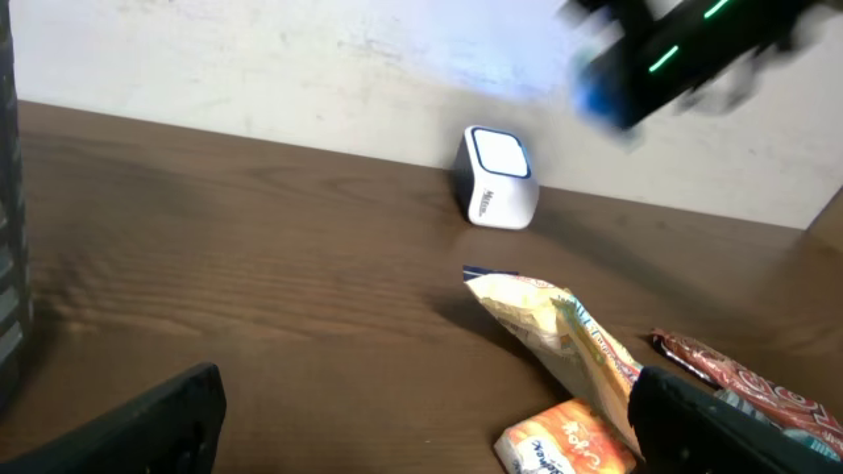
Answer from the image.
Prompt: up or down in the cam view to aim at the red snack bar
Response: down

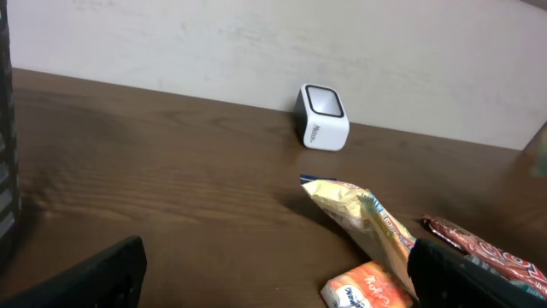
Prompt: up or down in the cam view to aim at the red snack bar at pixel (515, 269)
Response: down

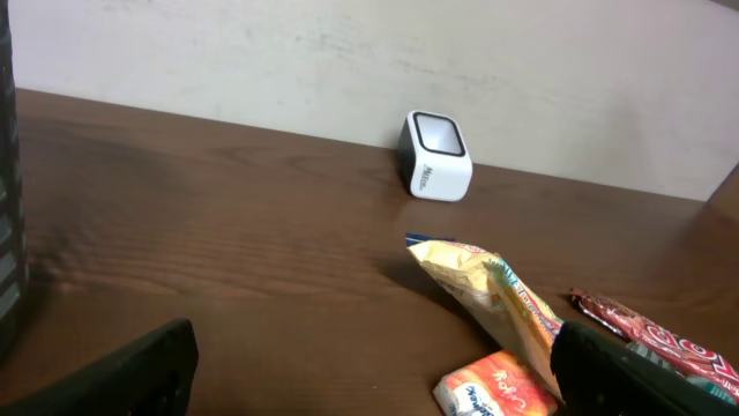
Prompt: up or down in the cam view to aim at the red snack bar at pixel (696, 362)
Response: down

